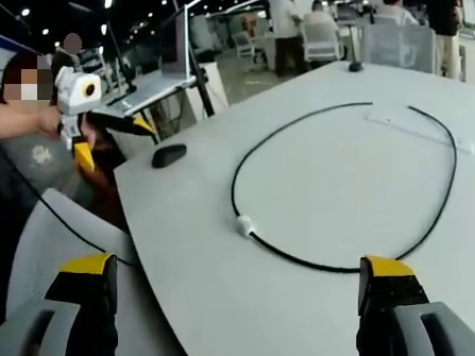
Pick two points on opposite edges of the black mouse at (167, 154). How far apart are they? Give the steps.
True span: about 10.0 cm
Edge pixels: (151, 163), (186, 146)
Span in pixels = sqrt((186 - 151)^2 + (163 - 146)^2) = 39 px
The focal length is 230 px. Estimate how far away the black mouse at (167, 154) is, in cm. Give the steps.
Distance from the camera = focal length * true span / span in pixels = 230 * 10.0 / 39 = 59.0 cm
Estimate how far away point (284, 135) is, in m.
0.535
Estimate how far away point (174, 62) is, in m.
0.727
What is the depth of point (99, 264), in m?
0.081
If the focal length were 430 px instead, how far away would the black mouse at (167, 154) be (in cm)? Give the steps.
Distance from the camera = focal length * true span / span in pixels = 430 * 10.0 / 39 = 110.3 cm
